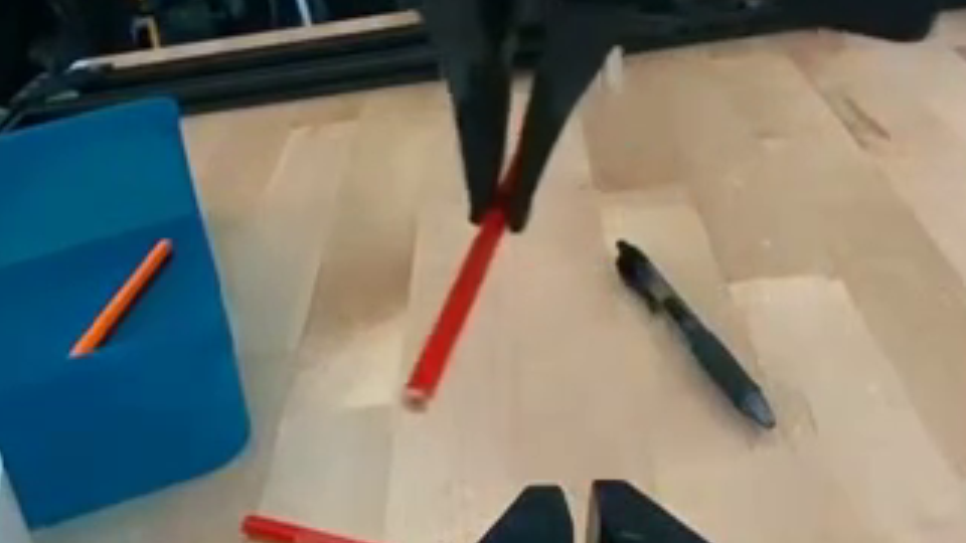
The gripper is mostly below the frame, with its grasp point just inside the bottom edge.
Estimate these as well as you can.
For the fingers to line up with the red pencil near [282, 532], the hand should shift 81 millimeters left.
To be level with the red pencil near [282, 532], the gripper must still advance 193 millimeters.
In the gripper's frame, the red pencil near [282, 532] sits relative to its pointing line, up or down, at 113 millimeters down.
